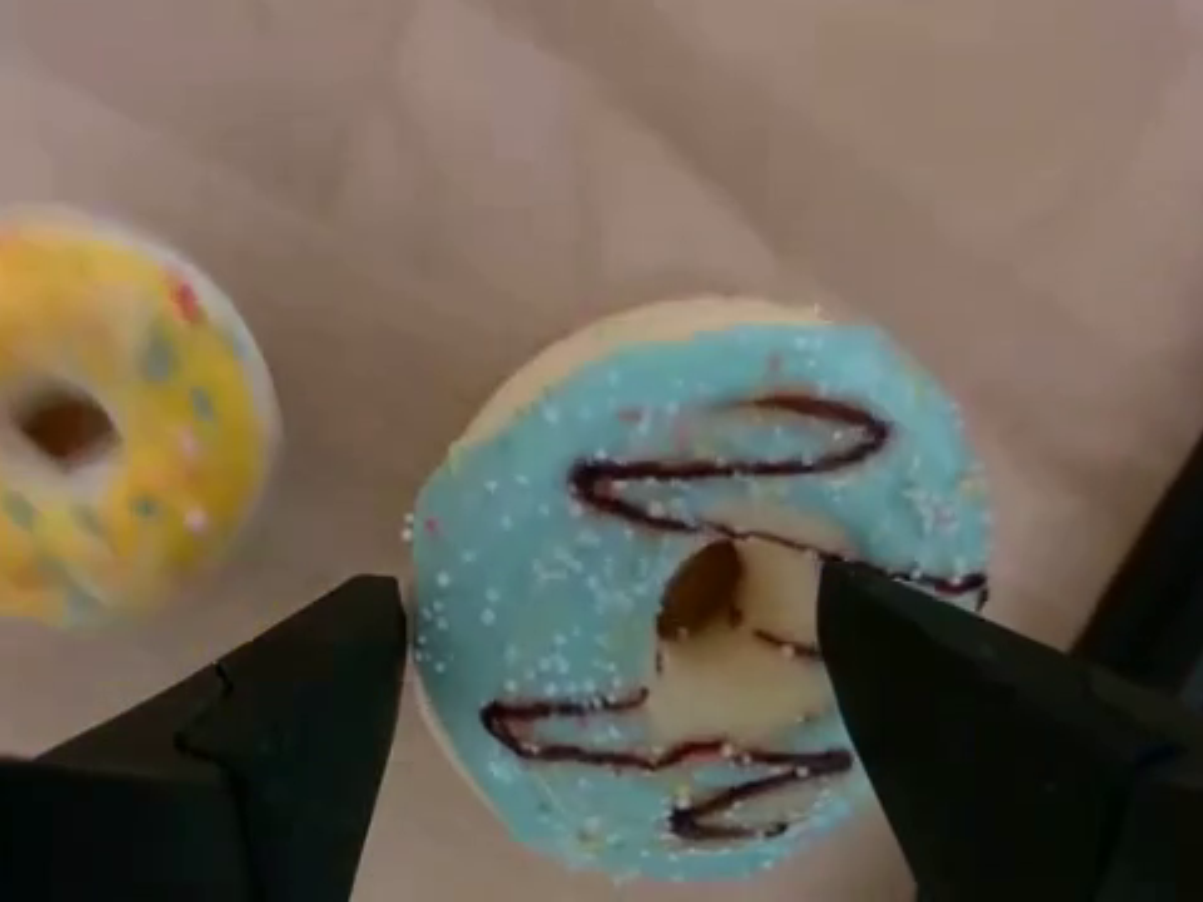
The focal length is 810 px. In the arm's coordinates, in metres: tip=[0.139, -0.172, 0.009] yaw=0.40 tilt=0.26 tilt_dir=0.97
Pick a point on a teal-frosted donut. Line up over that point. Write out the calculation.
Teal-frosted donut: pixel (730, 424)
Going straight down, the gripper lands at: (614, 593)
Error right in the picture ≈ 0.008 m
Error up in the picture ≈ 0.025 m
Picture right, in the arm's axes = (cos(yaw), sin(yaw)) = (cos(0.40), sin(0.40)) = (0.921, 0.389)
Picture up, in the arm's axes = (-sin(yaw), cos(yaw)) = (-0.389, 0.921)
Move = error right · picture right + error up · picture up = 0.008 · (0.921, 0.389) + 0.025 · (-0.389, 0.921) = (-0.002, 0.026) m
New position = tip + move = (0.139, -0.172) + (-0.002, 0.026) = (0.137, -0.146) m
Distance to move = √((-0.002)² + 0.026²) = 0.026 m
Lined up to begin with (within 0.02 m)? 0.026 ≥ 0.02, so no
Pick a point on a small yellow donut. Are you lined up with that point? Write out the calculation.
Small yellow donut: pixel (46, 427)
Going straight down, the gripper lands at: (614, 593)
Error right in the picture ≈ -0.070 m
Error up in the picture ≈ 0.023 m
Picture right, in the arm's axes = (cos(yaw), sin(yaw)) = (cos(0.40), sin(0.40)) = (0.921, 0.389)
Picture up, in the arm's axes = (-sin(yaw), cos(yaw)) = (-0.389, 0.921)
Move = error right · picture right + error up · picture up = -0.070 · (0.921, 0.389) + 0.023 · (-0.389, 0.921) = (-0.073, -0.006) m
New position = tip + move = (0.139, -0.172) + (-0.073, -0.006) = (0.066, -0.178) m
Distance to move = √((-0.073)² + (-0.006)²) = 0.073 m
Lined up (within 0.02 m)? 0.073 ≥ 0.02, so no
